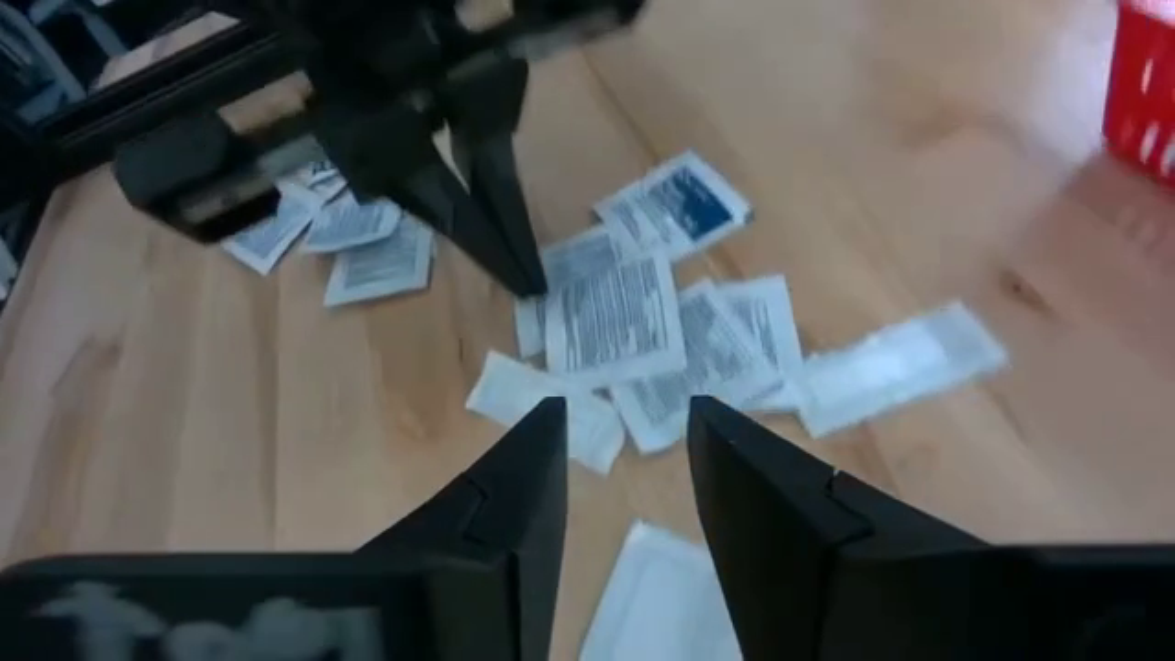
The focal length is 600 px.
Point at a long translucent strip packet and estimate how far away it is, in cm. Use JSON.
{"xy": [902, 364], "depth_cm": 18.0}
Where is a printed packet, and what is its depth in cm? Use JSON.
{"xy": [612, 307], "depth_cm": 22.2}
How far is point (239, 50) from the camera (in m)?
0.421
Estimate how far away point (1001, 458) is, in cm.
15.8
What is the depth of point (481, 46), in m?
0.205
